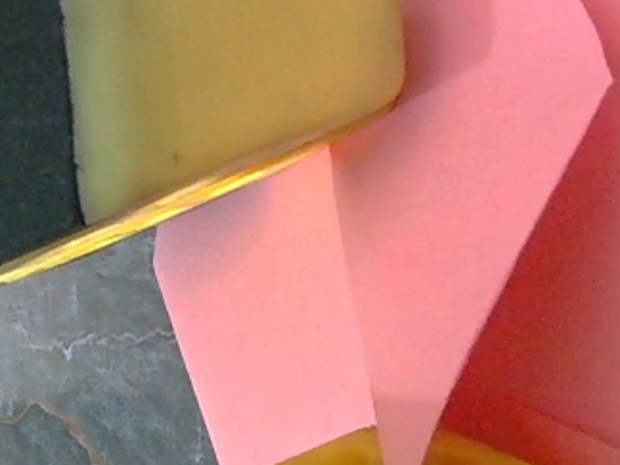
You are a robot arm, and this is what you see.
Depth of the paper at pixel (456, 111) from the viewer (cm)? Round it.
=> 9 cm
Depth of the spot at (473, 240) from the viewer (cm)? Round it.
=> 9 cm
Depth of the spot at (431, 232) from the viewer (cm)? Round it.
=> 9 cm
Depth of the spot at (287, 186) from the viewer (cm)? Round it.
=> 12 cm
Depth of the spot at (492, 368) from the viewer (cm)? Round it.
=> 9 cm
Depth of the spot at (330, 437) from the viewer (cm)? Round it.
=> 11 cm
